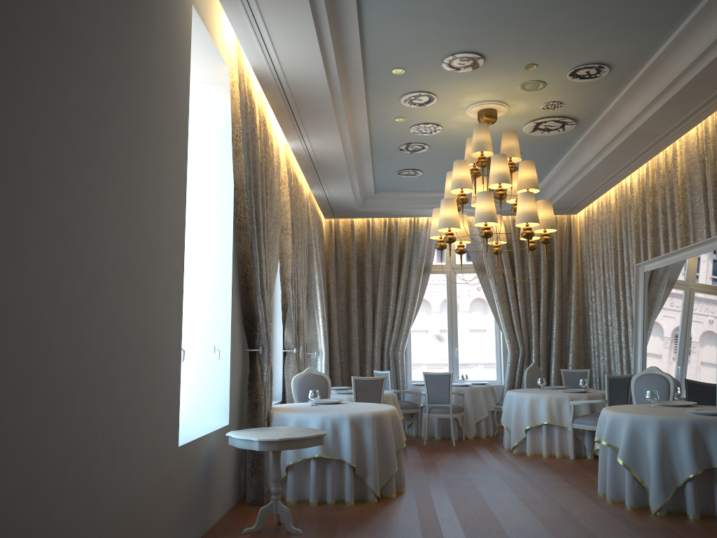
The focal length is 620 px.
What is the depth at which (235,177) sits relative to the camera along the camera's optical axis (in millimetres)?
5924

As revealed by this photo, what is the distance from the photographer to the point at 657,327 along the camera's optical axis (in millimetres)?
8134

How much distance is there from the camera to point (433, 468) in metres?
7.60

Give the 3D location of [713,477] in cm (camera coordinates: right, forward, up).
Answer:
(303, 530, -178)

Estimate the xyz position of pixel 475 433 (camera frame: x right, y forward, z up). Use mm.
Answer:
(1895, 10092, -2669)

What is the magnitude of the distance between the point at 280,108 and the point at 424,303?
12786 millimetres

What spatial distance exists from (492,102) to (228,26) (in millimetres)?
3151

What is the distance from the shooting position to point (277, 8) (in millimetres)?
4826

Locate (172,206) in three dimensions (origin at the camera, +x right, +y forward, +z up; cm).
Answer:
(-127, 425, 43)

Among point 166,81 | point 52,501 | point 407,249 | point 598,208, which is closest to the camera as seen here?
point 52,501

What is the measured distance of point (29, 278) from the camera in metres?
2.54

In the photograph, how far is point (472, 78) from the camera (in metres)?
6.67

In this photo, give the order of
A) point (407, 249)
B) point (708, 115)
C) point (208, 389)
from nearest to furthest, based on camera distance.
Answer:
point (208, 389) → point (708, 115) → point (407, 249)

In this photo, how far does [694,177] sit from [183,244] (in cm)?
648

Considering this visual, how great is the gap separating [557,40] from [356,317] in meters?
7.17

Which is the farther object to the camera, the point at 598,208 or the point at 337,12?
the point at 598,208

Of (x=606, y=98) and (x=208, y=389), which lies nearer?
(x=208, y=389)

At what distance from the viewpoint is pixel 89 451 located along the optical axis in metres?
3.03

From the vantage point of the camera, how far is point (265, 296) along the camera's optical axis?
6255 millimetres

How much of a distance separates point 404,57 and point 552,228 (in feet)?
8.31

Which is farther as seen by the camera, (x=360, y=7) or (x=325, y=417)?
(x=325, y=417)

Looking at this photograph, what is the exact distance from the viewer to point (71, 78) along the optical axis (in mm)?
2906

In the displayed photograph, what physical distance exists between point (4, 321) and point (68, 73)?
1218 mm
